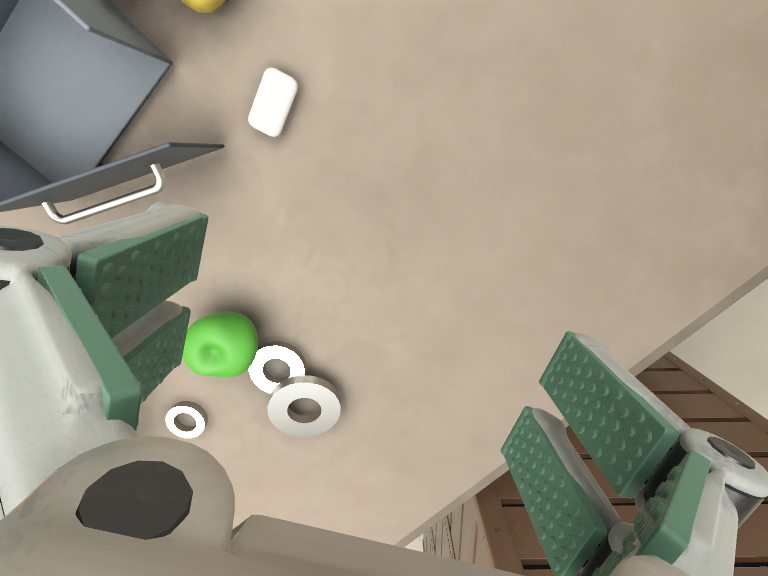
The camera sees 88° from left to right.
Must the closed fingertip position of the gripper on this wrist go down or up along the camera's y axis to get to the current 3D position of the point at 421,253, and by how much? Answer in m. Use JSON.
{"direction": "up", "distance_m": 0.048}

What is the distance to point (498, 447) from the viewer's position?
412 millimetres

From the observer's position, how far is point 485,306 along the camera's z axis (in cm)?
36.1

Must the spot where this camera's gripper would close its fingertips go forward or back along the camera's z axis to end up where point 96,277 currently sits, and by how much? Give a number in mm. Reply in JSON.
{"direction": "back", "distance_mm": 57}

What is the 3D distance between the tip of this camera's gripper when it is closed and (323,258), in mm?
227

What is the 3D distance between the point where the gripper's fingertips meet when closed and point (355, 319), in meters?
0.238

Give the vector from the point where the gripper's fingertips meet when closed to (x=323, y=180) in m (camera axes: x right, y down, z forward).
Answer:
(-0.045, -0.106, 0.197)

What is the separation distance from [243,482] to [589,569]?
40.7cm

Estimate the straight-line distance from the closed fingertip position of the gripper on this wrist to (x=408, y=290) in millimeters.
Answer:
230

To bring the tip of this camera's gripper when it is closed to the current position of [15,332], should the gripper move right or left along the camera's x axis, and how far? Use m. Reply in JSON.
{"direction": "left", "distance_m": 0.045}

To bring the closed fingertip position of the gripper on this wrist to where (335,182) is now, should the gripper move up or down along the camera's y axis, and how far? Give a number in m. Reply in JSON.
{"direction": "up", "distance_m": 0.104}

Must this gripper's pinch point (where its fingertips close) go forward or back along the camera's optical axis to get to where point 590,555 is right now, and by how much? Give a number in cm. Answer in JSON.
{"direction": "back", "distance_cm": 3.0}

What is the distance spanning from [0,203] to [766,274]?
22.78 inches

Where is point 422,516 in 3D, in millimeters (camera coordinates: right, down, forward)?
(42, 252, 442)

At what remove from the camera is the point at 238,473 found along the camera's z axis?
0.421 metres

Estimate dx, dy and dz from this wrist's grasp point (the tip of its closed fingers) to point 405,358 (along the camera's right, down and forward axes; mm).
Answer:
(24, 48, 250)

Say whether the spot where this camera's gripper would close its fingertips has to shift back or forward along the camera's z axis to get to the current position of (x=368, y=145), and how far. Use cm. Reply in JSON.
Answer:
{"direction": "forward", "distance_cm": 18.8}

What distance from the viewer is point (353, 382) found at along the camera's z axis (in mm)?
386

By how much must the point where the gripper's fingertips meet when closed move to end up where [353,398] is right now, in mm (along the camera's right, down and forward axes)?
(-26, 89, 264)

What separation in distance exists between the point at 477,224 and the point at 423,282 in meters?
0.067
